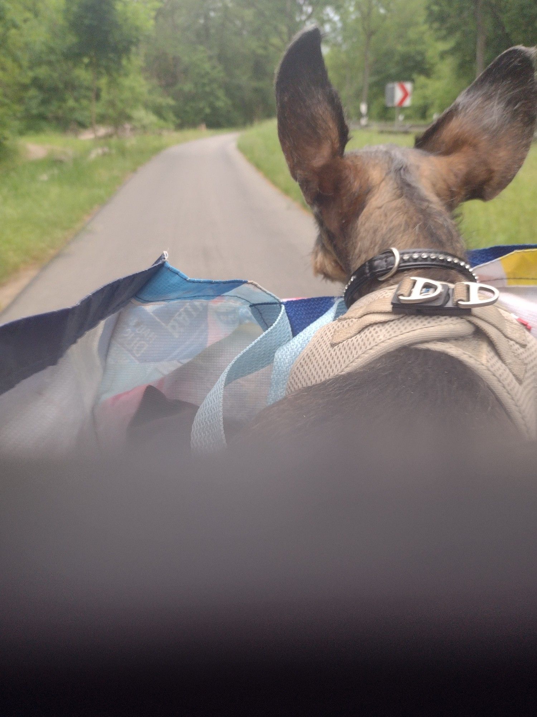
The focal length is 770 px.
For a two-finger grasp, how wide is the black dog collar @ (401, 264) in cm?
1.8

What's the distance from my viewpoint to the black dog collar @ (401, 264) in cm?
55.5

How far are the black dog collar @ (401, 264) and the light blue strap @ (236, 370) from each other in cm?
14.2

